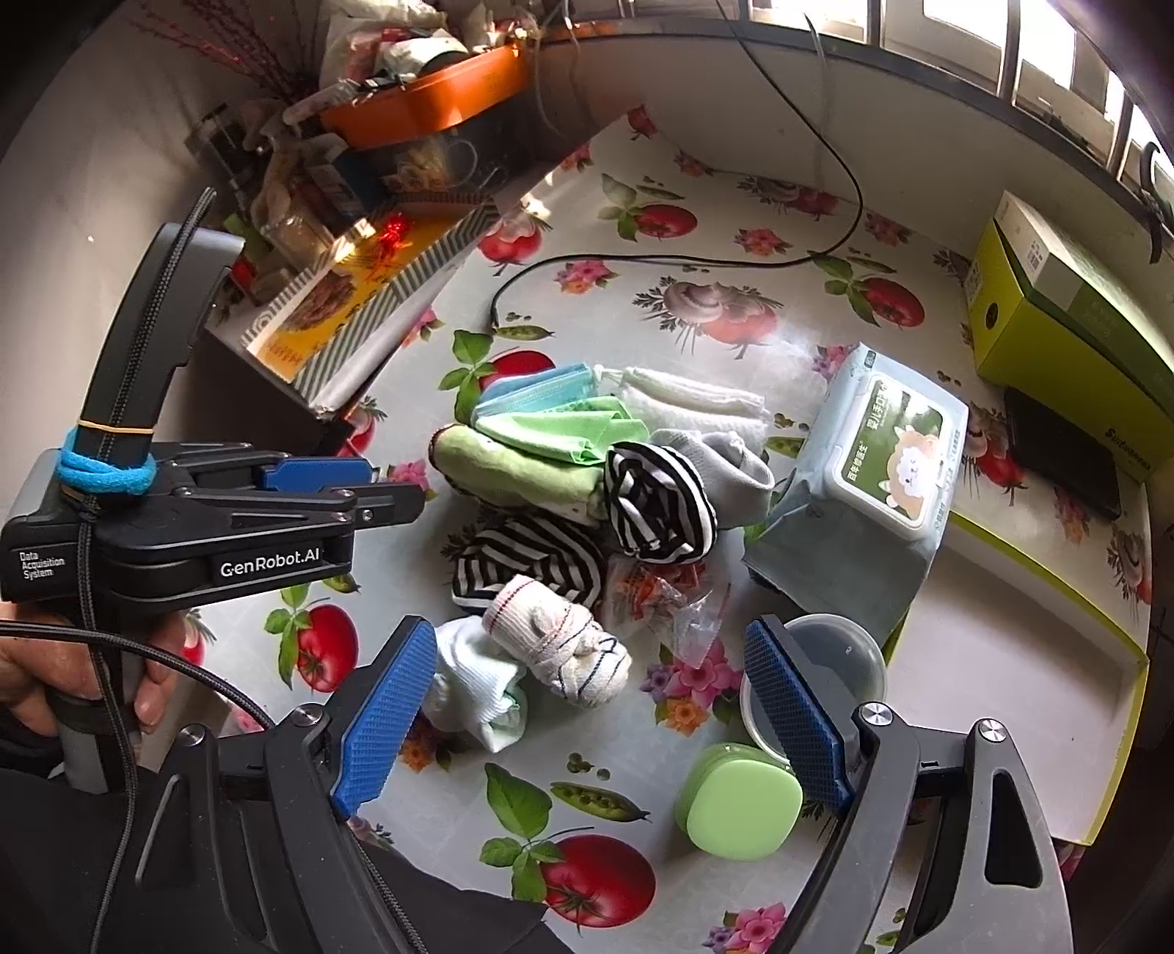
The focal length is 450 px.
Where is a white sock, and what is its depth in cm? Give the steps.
Location: (544, 630)
Opposite edges: (502, 589), (616, 693)
Apparent size = sqrt((616 - 502)^2 + (693 - 589)^2) = 154 px
Real size ≈ 7.9 cm
Depth = focal length * real size / apparent size = 450 * 7.9 / 154 = 23.1 cm
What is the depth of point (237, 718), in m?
0.261
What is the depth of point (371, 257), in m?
0.506
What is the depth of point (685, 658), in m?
0.227
